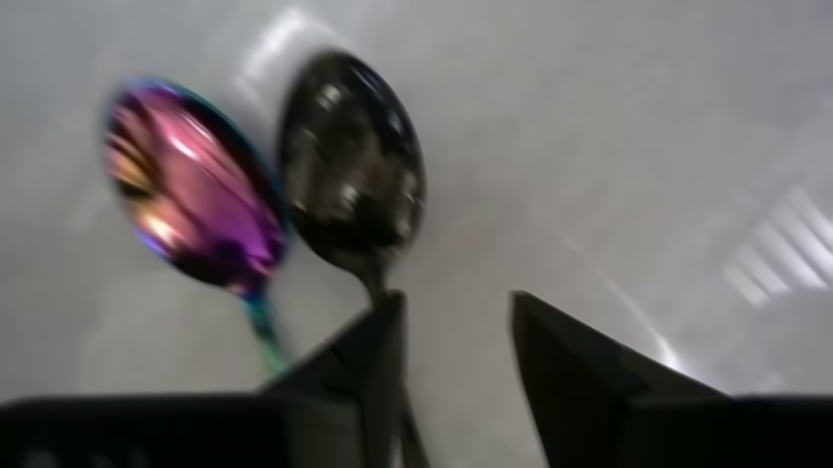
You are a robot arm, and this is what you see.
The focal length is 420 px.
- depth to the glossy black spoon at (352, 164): 14.6 cm
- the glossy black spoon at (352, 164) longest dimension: 7.5 cm
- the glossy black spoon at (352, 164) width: 4.9 cm
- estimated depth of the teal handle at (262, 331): 16.8 cm
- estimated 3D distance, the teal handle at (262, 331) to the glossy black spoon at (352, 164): 7.7 cm
